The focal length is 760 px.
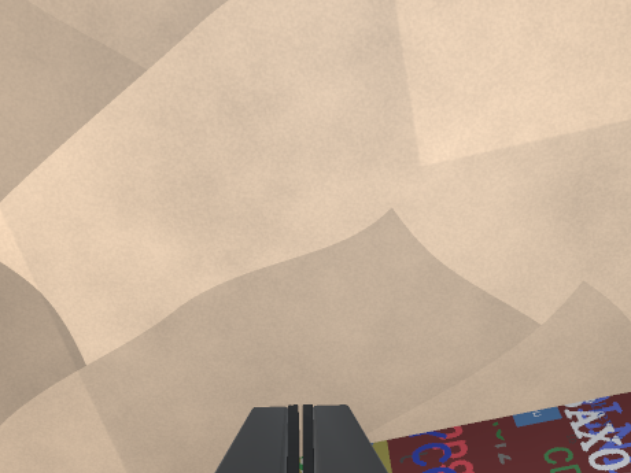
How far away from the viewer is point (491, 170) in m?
0.19

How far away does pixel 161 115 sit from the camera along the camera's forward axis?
18.0 centimetres

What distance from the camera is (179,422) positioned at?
8.71 inches

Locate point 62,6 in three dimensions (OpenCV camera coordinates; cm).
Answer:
(-5.6, -5.1, 16.8)

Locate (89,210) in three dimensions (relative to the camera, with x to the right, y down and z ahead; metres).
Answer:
(-0.056, -0.007, 0.191)

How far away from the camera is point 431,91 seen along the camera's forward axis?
179mm

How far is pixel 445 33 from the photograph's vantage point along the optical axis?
0.567 ft

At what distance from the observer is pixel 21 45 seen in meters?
0.17

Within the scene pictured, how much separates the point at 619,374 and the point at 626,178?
0.06 metres

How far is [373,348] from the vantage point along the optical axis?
211 mm

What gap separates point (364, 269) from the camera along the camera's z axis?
20.0 cm

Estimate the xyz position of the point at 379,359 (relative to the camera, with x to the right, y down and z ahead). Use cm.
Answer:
(1.8, 3.4, 21.3)

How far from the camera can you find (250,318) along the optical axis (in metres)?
0.21
